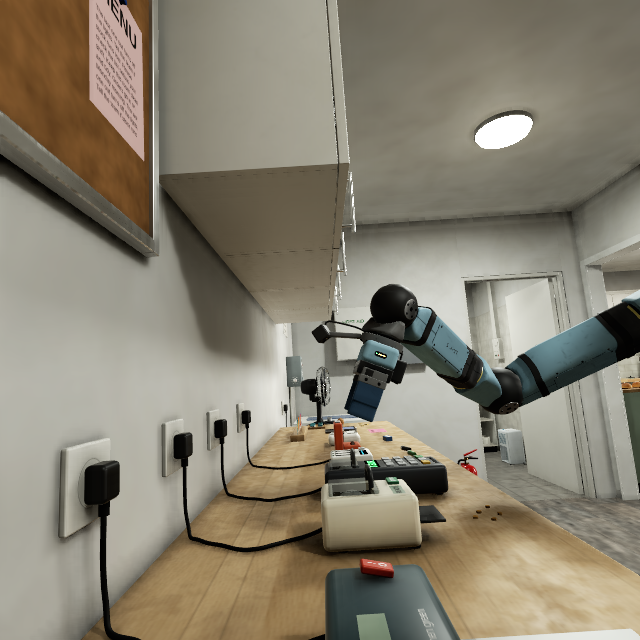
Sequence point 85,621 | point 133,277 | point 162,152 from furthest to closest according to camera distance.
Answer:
1. point 162,152
2. point 133,277
3. point 85,621

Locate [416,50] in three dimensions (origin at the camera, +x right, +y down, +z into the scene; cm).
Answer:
(43.8, -122.3, 189.0)

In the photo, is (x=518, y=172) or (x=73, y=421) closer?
(x=73, y=421)

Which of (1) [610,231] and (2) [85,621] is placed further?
(1) [610,231]

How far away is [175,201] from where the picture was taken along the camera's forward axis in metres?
0.797

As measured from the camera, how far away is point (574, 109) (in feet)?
7.870

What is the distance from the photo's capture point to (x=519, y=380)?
889 millimetres

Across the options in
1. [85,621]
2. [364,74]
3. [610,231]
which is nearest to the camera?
[85,621]

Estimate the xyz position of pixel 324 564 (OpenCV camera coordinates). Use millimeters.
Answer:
(6, 328, 558)

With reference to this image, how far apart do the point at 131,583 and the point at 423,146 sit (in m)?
2.751

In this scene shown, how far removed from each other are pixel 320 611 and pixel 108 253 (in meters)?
0.489

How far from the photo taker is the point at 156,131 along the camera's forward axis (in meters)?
0.668

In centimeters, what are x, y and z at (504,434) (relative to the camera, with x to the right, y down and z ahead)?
(227.8, 141.4, 514.1)

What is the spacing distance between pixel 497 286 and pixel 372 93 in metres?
4.213

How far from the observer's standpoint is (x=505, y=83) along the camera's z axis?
84.44 inches

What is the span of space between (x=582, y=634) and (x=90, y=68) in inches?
29.10

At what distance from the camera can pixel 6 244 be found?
35.9 centimetres

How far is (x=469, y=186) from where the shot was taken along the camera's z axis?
3305 millimetres

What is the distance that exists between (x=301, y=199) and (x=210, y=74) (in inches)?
10.34

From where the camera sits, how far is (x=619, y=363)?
6476mm

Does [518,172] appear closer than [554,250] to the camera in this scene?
Yes

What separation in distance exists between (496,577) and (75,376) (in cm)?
53.3

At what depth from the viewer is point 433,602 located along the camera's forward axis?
309 millimetres
